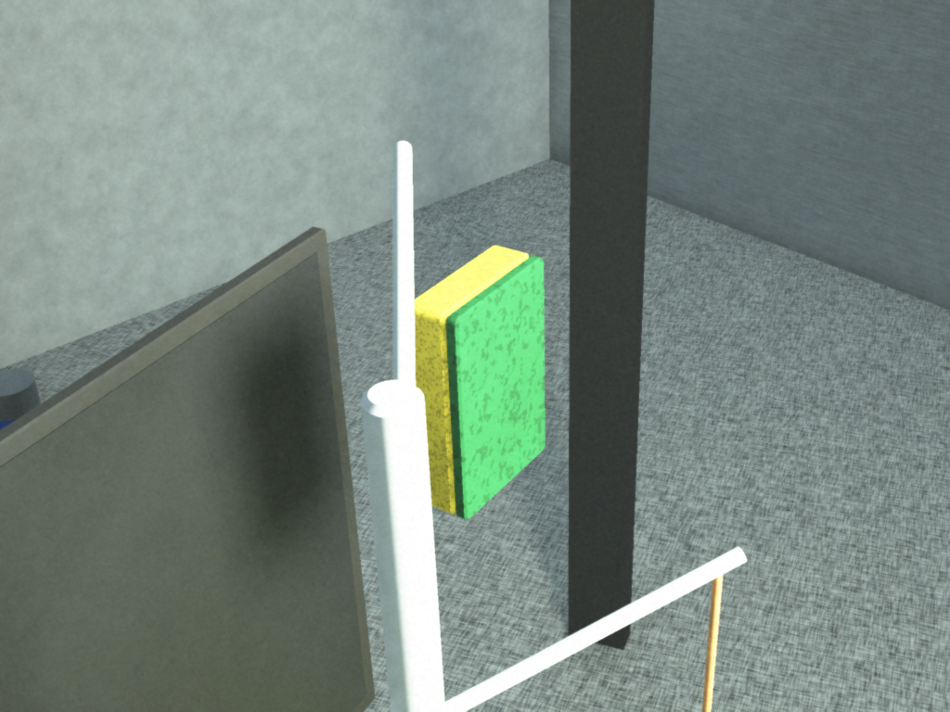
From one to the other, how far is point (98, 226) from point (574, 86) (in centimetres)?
181.6

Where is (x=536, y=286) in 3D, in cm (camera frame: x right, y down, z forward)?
(2.5, -2.9, 51.6)

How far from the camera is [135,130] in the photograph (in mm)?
3148

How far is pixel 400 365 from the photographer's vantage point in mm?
385

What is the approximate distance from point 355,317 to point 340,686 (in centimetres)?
258.8

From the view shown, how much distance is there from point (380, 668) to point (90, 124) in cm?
160.3

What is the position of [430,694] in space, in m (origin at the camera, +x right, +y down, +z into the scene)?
(-0.013, 0.098, 0.363)

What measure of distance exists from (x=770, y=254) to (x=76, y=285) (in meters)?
1.883

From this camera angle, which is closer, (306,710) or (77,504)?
(77,504)

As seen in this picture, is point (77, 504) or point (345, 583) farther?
point (345, 583)

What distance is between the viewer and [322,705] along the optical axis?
2.407ft

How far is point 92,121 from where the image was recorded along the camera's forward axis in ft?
10.046

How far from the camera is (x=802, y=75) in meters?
3.310

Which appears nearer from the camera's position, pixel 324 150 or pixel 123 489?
pixel 123 489

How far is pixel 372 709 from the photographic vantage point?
212.9cm

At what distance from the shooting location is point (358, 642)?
0.755 m

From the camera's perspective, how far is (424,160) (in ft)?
12.567
